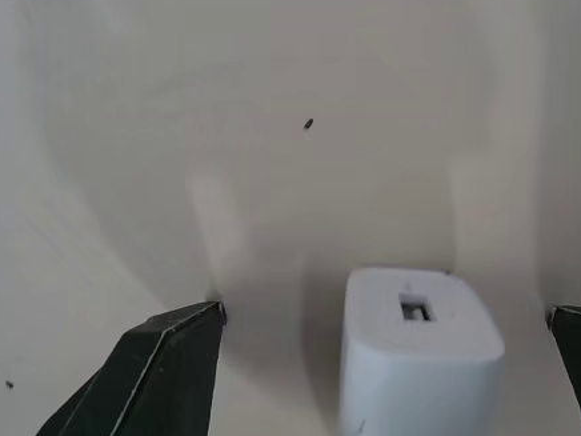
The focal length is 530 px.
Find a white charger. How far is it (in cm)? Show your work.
Position in the image: (423, 355)
Opposite edges: (340, 417), (488, 426)
Span in the image = √((488 − 340)² + (426 − 417)²) = 148 px
Real span ≈ 2.2 cm
Depth = focal length × real span ÷ span in the image = 530 × 2.2 ÷ 148 = 7.9 cm
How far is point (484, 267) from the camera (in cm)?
10.5
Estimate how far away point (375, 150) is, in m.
0.096
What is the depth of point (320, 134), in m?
0.095
